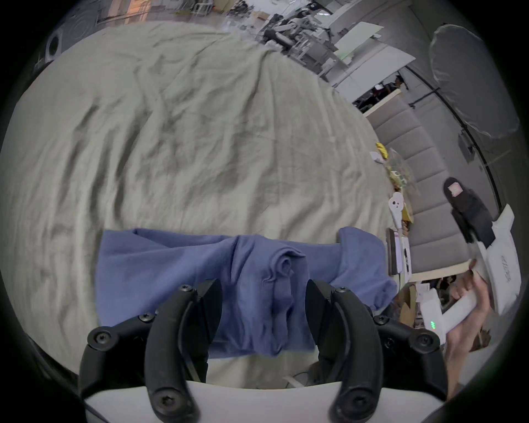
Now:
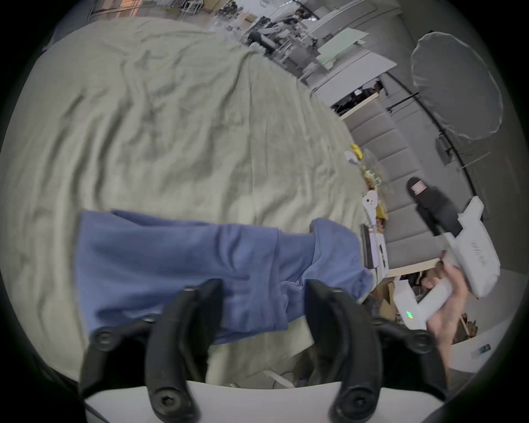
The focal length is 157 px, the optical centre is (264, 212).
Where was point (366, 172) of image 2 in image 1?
[392, 172]
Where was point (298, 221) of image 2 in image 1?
[325, 230]
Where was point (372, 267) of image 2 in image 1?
[395, 273]
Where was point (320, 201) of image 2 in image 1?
[347, 207]
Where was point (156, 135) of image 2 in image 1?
[177, 146]
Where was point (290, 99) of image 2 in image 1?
[313, 98]
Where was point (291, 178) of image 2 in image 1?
[318, 184]
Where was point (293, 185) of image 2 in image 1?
[321, 192]
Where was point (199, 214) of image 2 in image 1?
[225, 228]
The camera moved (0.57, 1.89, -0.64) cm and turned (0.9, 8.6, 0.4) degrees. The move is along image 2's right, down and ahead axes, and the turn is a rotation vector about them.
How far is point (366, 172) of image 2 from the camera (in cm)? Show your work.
Match in image 1: (392, 172)
Lens distortion: too large to triangulate
Estimated depth: about 73.0 cm
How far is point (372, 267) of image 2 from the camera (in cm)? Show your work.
Match in image 1: (395, 273)
Lens distortion: too large to triangulate
Estimated depth: about 46.2 cm
